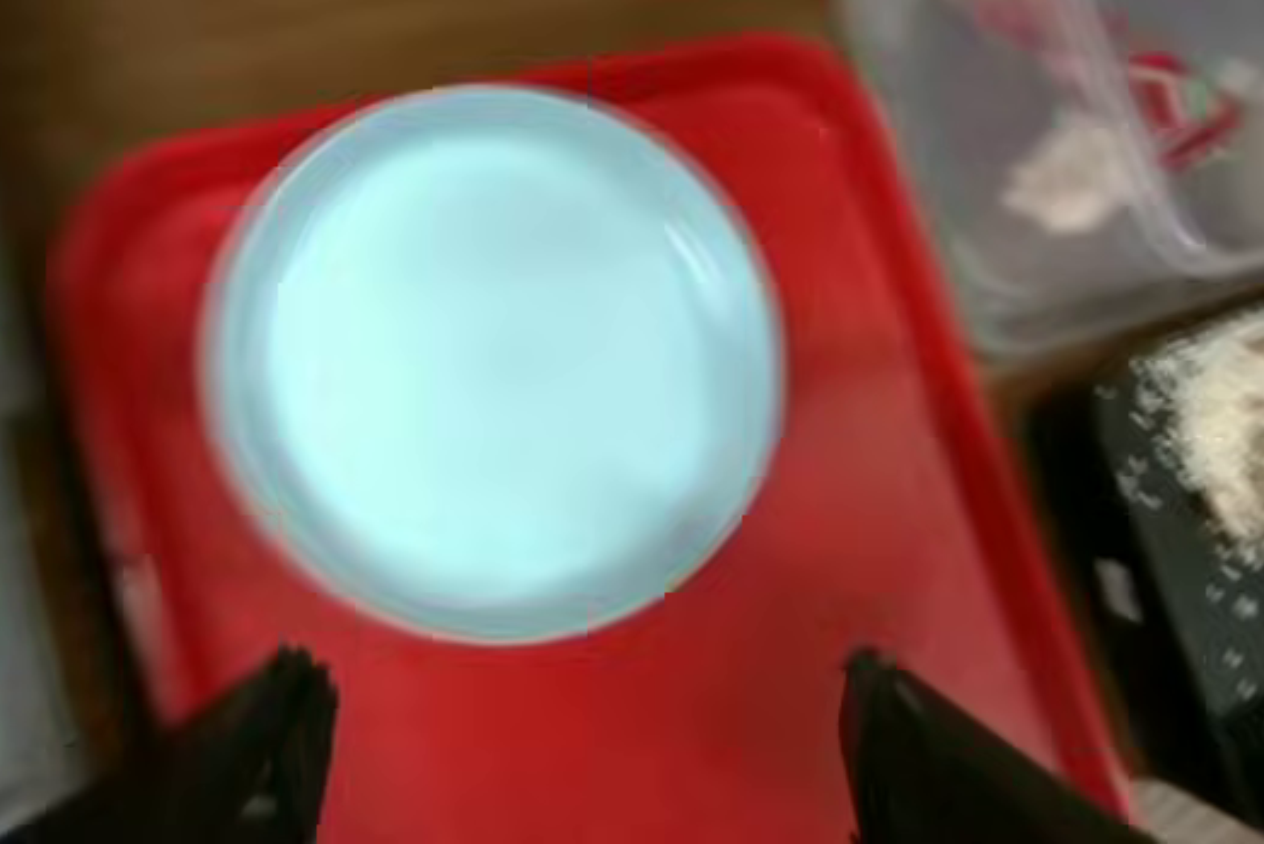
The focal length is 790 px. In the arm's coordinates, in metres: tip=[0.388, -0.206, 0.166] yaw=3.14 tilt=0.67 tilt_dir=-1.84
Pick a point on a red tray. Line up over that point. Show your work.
Red tray: pixel (639, 733)
Spot straight below the gripper: (482, 606)
Offset right in the image ≈ 0.055 m
Offset up in the image ≈ -0.044 m
Image right, in the arm's axes = (cos(yaw), sin(yaw)) = (cos(3.14), sin(3.14)) = (-1.000, 0.002)
Image up, in the arm's axes = (-sin(yaw), cos(yaw)) = (-0.002, -1.000)
Move = offset right × image right + offset up × image up = 0.055 × (-1.000, 0.002) + (-0.044) × (-0.002, -1.000) = (-0.055, 0.044) m
Goal = tip + move = (0.388, -0.206) + (-0.055, 0.044) = (0.333, -0.162) m
Distance to move = √((-0.055)² + 0.044²) = 0.070 m
Lined up before the move (within 0.02 m)? 0.070 ≥ 0.02, so no
